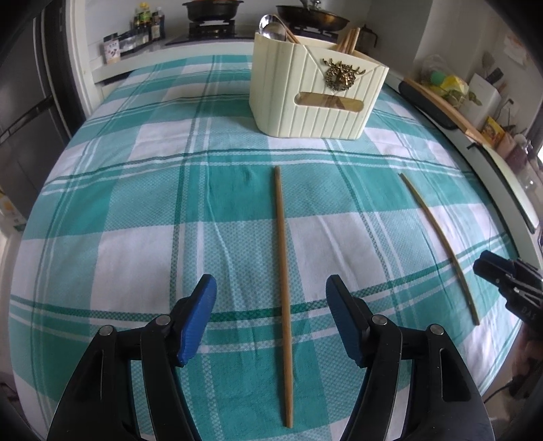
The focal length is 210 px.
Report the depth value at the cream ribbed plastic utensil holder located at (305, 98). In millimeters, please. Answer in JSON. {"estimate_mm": 210}
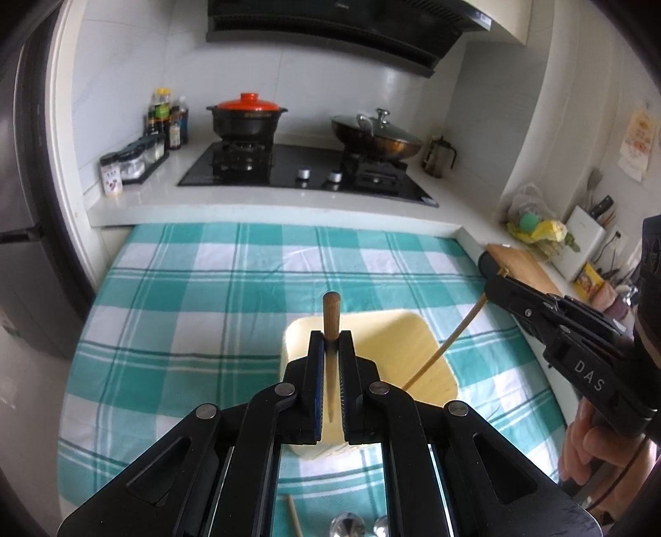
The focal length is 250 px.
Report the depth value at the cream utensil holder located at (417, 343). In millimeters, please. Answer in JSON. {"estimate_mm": 272}
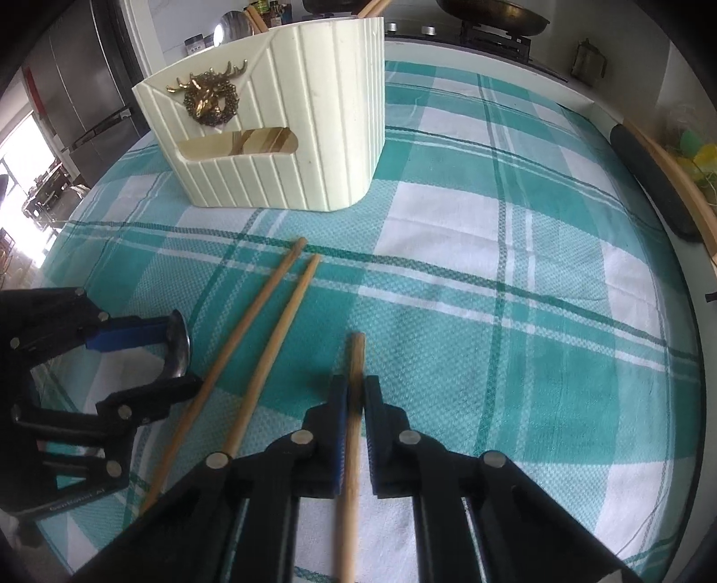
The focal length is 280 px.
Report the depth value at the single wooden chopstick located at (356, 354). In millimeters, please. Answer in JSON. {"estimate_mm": 132}
